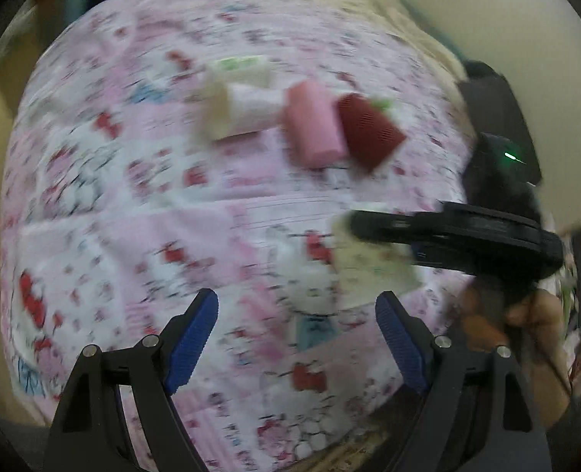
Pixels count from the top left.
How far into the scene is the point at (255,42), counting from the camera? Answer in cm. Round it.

34 centimeters

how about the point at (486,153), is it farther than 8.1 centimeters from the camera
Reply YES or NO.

YES

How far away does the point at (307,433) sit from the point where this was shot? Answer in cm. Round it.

20 centimeters

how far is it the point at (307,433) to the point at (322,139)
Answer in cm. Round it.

35 centimeters

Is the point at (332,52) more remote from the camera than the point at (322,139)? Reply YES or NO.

YES

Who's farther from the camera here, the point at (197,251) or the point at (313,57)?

The point at (313,57)

